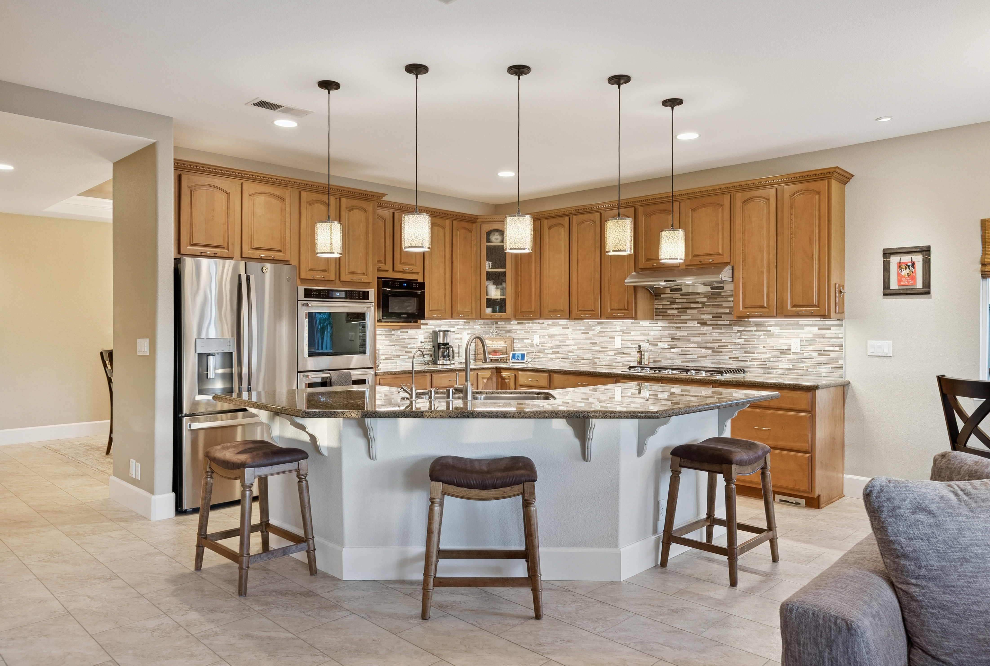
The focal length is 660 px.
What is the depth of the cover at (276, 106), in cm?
426.9
